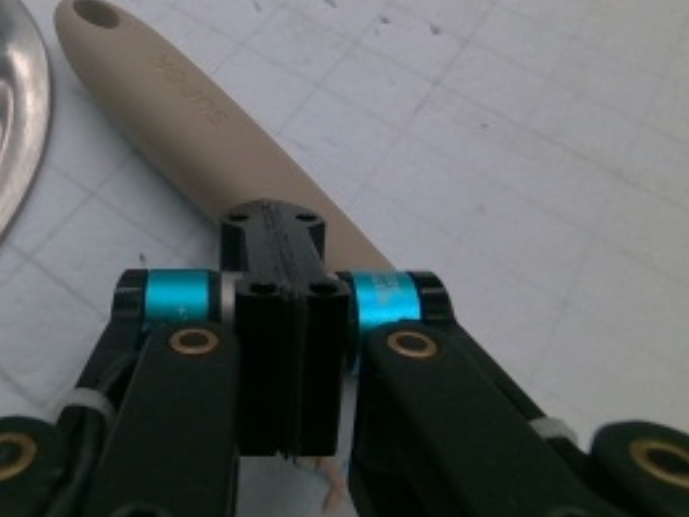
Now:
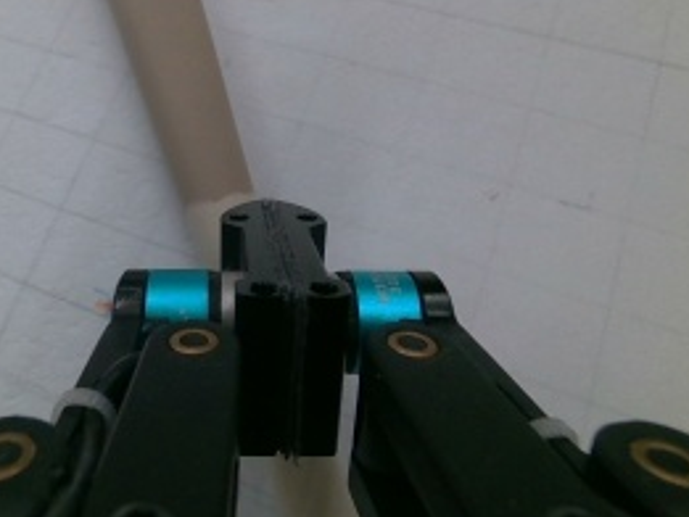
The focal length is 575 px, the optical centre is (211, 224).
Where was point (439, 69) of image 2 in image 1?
out of view
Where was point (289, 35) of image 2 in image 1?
[550, 199]
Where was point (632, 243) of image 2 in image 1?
out of view
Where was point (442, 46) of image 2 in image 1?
out of view
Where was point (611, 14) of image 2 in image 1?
out of view
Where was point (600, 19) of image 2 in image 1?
out of view
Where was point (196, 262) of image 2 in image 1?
hidden
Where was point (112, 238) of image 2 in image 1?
hidden
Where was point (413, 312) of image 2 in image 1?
on the gripper
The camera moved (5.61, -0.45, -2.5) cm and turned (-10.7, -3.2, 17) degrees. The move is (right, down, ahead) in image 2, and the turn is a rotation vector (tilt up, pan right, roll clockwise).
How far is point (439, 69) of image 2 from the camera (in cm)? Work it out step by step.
Match in image 1: out of view, so can't triangulate
Depth by eye ≈ 13.7 cm
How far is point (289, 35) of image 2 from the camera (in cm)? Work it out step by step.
Match in image 1: (550, 199)
Lens distortion: small
With the camera's turn undone = (550, 199) rotated by (10.7, 3.2, -17) degrees = (570, -25)
Disparity in x = 570 - 289 = 281 px
Pixels from centre = 570 - 211 = 359 px
Depth = (focal length · move right - pixels from centre · move ahead) / disparity = (575 · 5.61 - 359 · (-2.5)) / 281 = (3225.75 - (-897.5)) / 281 = 4123.25 / 281 = 14.7 cm
